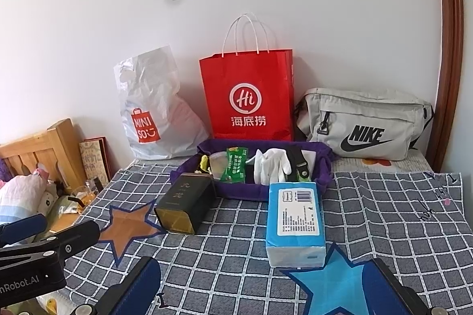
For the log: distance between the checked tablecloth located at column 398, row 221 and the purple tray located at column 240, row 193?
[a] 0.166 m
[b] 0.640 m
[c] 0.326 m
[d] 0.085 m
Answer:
c
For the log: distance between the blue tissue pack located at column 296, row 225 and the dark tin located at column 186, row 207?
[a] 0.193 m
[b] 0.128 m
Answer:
a
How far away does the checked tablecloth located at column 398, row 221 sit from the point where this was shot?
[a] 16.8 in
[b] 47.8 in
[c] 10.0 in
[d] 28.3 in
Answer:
a
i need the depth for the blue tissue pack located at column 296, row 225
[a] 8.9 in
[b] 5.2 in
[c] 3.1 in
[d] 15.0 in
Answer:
d
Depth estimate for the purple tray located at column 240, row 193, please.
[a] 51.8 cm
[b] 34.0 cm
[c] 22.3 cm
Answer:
a
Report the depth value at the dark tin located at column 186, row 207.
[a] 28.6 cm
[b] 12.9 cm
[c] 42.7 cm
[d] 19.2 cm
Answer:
c
